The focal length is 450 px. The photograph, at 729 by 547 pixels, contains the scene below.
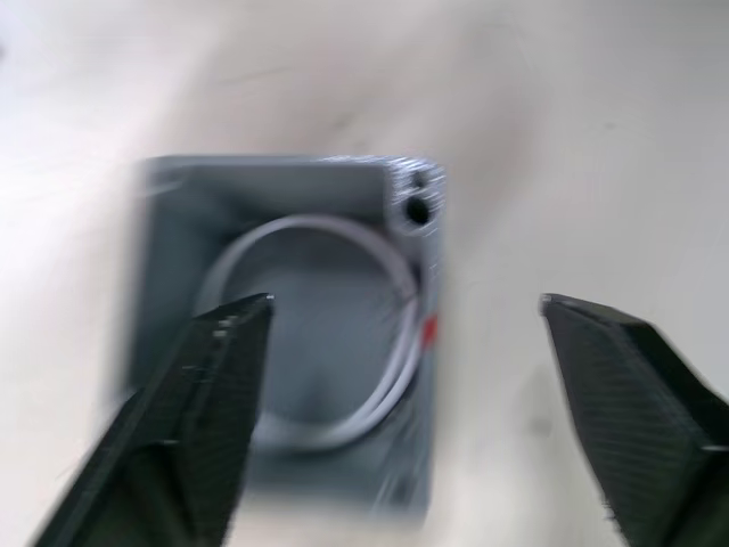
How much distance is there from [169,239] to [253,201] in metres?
0.025

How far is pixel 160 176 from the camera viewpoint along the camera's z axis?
0.113 metres

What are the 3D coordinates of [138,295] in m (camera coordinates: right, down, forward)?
(-0.058, 0.006, 0.112)

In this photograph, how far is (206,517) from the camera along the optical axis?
63 mm

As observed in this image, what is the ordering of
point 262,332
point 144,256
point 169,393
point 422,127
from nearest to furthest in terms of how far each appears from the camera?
point 169,393 → point 262,332 → point 144,256 → point 422,127

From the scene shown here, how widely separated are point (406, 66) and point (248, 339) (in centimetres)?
12.1

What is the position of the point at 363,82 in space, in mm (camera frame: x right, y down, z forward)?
(-1, -67, 159)

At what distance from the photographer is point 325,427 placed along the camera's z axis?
124 mm

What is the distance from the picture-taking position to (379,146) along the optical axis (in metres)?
0.151

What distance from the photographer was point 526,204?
0.137 m

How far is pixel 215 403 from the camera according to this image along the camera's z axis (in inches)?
2.55

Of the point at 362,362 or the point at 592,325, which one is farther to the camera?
the point at 362,362

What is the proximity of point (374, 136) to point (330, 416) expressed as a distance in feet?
0.301

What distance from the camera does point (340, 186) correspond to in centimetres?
10.7

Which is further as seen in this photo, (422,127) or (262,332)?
(422,127)

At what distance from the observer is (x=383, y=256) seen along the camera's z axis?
131mm

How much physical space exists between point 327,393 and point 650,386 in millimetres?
84

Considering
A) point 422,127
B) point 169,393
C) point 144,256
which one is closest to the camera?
point 169,393

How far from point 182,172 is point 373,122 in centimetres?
7.2

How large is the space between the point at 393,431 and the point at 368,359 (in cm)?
2.1

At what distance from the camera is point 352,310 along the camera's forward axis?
132 mm

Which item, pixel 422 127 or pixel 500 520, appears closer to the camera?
pixel 500 520

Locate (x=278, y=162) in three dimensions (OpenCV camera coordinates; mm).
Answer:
(-20, -24, 100)
